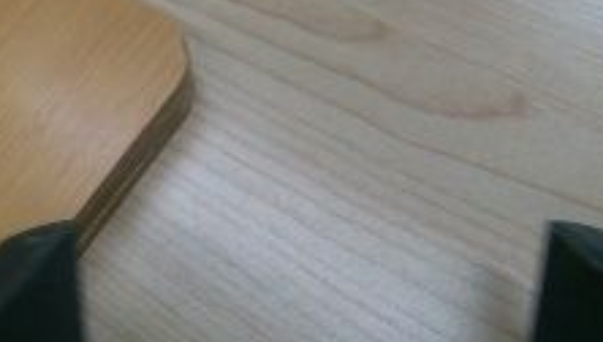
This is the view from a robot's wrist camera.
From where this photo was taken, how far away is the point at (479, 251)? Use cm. roughly 11.4 cm
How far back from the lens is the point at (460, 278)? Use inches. roughly 4.4 in
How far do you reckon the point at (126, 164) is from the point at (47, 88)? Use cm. roughly 2.4 cm
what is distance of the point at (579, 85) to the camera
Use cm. roughly 12.9 cm
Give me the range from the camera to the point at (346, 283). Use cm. roughly 11.1 cm
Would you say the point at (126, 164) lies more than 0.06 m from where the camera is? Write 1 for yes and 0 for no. 1
